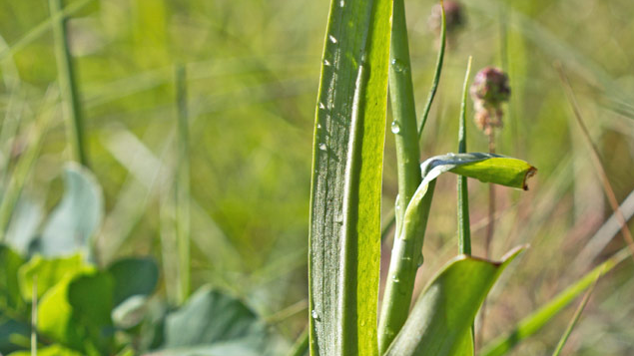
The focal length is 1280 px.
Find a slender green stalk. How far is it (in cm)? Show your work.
Location: (182, 186)
Edges: (180, 65), (182, 301)
Size in pixels = √((182 - 180)² + (301 - 65)²) = 236 px
Actual size ≈ 7.7 cm
Depth = focal length × actual size / size in pixels = 1280 × 7.7 / 236 = 41.8 cm
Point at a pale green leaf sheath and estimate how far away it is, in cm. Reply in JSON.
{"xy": [357, 138], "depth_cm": 25.1}
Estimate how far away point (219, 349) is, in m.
0.343
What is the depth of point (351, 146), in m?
0.252
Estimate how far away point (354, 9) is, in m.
0.247
